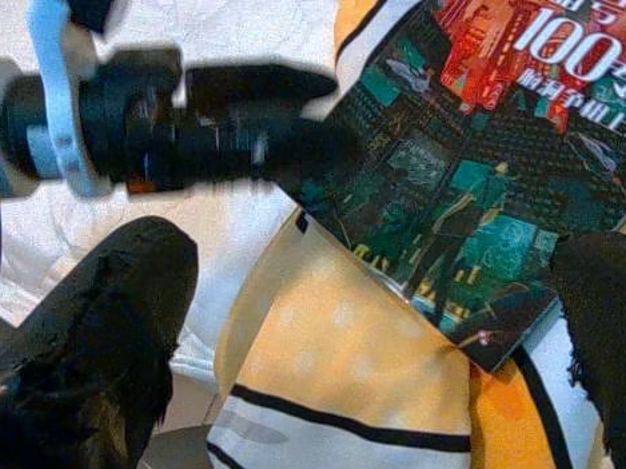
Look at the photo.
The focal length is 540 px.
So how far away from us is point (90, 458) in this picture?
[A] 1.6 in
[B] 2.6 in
[B] 2.6 in
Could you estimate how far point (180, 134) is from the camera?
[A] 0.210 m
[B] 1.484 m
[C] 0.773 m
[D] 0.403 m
[A] 0.210 m
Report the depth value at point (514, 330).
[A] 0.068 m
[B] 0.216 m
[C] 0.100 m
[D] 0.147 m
[B] 0.216 m
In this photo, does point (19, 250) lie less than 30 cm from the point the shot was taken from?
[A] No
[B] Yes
[A] No
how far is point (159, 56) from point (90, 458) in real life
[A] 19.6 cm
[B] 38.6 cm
[A] 19.6 cm
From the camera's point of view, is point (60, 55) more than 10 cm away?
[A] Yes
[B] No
[A] Yes
